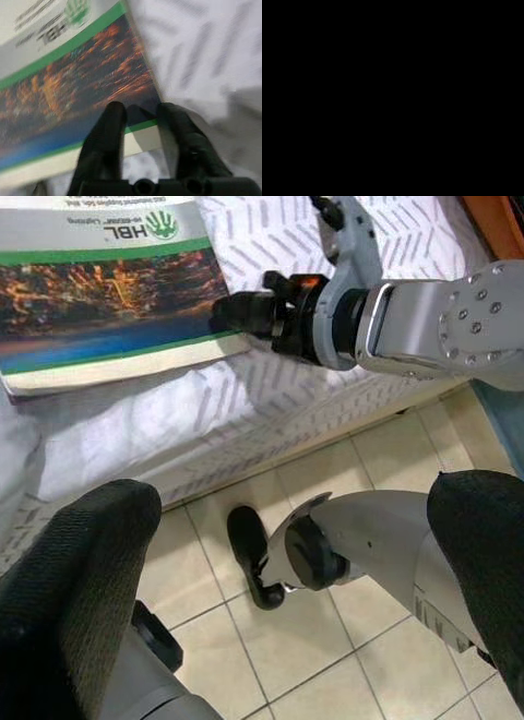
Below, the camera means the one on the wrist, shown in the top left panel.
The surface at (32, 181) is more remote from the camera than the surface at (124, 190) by 13 cm.
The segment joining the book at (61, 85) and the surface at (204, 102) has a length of 11 cm.
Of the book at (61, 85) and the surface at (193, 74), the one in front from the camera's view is the surface at (193, 74).
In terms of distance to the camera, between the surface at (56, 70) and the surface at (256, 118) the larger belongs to the surface at (56, 70).
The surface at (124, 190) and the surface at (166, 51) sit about 8 cm from each other.
